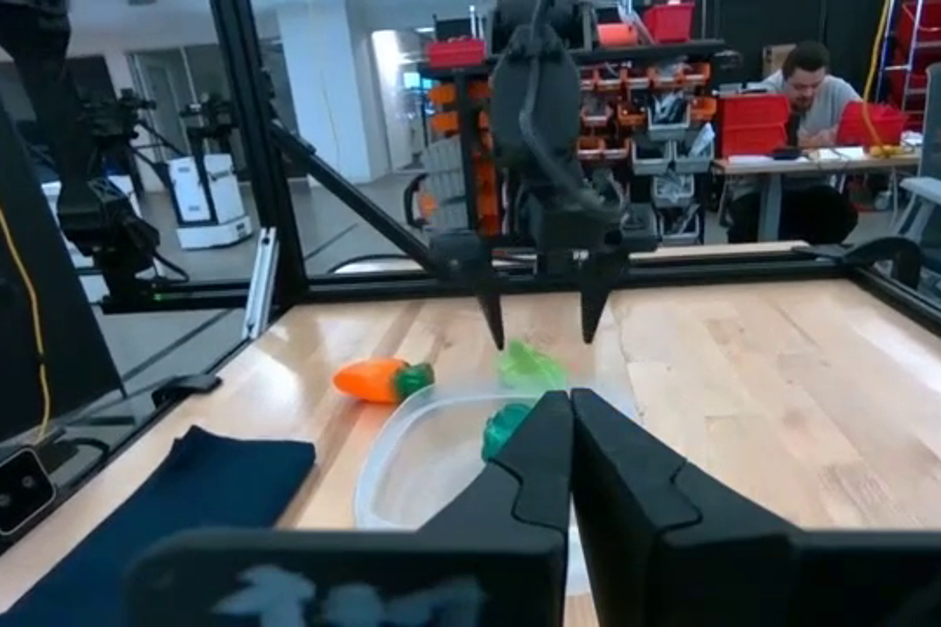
**Compute the real length of the orange carrot. Report lengths in cm. Roughly is fine.**
9

**Determine whether the orange carrot is narrower than 2 centimeters. Yes or no?**
no

**How much distance separates the camera from the orange carrot (cm)? Roughly is fine.**
50

